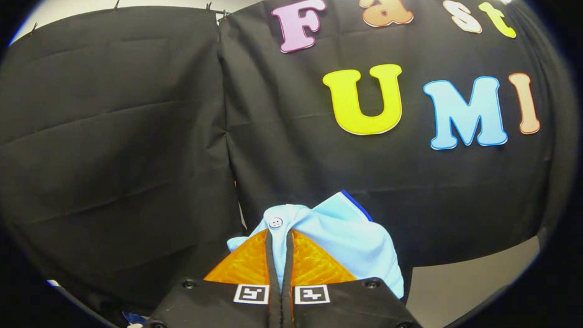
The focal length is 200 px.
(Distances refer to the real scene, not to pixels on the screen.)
<question>how far away is point (154, 91) from point (256, 95)</question>
<answer>about 462 millimeters</answer>
<question>Is point (200, 230) nearer to the camera than point (221, 9), or the other way round?</question>
<answer>point (200, 230)</answer>
<question>What depth would a depth sensor at the camera report for point (231, 126)?</question>
<answer>about 895 millimeters</answer>
<question>Determine whether point (256, 95) or point (438, 205) is closer to the camera.</question>
<answer>point (438, 205)</answer>
<question>Let me know whether point (154, 91) is farther from the camera than 300 millimeters.</question>
<answer>yes</answer>
<question>Camera distance of point (203, 165)?</question>
<answer>about 828 millimeters</answer>
<question>If you measured straight from point (200, 230) to point (221, 9) with a ruler, what would you get?</question>
<answer>about 1575 millimeters</answer>
